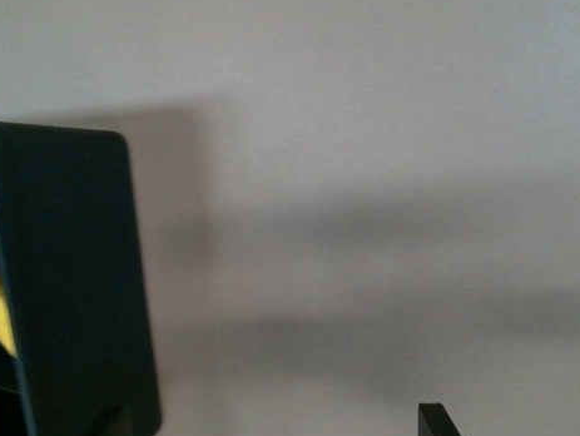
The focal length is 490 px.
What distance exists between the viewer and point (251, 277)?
0.303 meters

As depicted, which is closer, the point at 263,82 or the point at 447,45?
the point at 447,45

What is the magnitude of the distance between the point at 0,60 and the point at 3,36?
1.8cm

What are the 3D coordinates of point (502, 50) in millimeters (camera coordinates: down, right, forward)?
(-75, 96, 216)

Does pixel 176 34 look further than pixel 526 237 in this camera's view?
Yes

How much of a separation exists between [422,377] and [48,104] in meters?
0.319

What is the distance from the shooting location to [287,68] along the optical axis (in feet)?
0.878

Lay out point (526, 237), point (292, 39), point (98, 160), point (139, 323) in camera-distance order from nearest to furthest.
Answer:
point (526, 237) → point (292, 39) → point (98, 160) → point (139, 323)

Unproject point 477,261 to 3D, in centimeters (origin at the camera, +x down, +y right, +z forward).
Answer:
(2.2, 9.3, 23.7)

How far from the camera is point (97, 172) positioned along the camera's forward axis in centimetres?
30.8

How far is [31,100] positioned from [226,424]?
27.7 cm

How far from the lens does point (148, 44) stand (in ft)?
1.016

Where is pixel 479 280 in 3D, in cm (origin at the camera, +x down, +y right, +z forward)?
(3.1, 9.5, 23.8)

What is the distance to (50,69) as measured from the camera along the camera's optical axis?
355 millimetres

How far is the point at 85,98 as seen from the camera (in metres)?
0.343

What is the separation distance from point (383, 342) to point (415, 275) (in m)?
0.045

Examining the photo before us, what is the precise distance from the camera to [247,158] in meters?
0.290

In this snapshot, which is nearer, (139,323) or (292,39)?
(292,39)

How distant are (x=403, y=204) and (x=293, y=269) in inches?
3.07

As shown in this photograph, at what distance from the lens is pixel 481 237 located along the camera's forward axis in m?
0.234

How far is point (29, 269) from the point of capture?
25.5 cm

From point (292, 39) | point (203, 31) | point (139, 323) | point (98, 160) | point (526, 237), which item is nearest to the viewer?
point (526, 237)

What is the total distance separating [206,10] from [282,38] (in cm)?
5.4
